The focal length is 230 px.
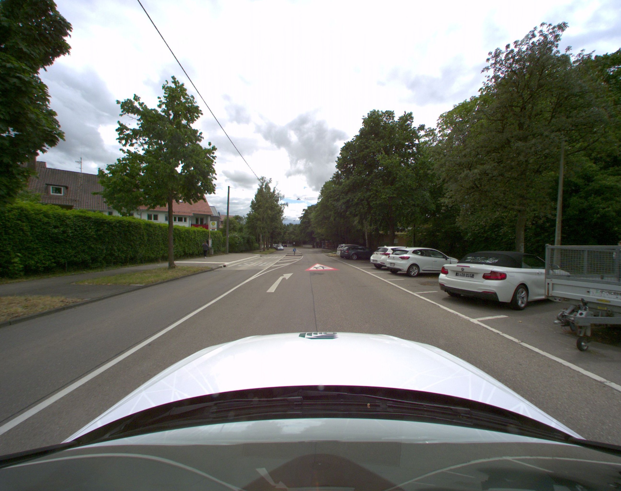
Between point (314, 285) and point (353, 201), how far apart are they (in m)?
13.4

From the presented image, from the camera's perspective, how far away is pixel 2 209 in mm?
5070

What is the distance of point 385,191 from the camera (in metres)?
19.8

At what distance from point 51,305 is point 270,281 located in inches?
242

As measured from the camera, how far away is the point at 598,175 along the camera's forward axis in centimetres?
1161

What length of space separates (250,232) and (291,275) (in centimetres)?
3432

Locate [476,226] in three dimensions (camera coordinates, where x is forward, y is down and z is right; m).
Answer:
(17.97, -1.32, 12.53)

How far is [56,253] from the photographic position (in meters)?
10.1

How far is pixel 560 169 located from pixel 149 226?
21757mm

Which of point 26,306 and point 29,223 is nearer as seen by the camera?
point 26,306

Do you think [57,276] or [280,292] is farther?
[57,276]

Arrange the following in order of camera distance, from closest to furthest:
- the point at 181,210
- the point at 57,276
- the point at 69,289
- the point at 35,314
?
1. the point at 35,314
2. the point at 69,289
3. the point at 57,276
4. the point at 181,210

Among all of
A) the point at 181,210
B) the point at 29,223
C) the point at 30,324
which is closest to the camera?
the point at 30,324

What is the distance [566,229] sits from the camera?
12930mm

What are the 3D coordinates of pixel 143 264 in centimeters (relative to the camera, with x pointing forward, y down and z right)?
(1534, 134, -1131)

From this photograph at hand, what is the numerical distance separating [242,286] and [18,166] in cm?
618

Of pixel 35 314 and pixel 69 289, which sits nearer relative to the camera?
pixel 35 314

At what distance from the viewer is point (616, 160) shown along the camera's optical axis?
12161mm

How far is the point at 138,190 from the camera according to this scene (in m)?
12.3

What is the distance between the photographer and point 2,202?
508 centimetres

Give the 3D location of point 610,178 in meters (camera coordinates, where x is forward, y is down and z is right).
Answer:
(10.72, -2.97, 13.65)

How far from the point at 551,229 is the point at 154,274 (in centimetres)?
2110

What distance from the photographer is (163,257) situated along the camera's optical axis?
59.5ft
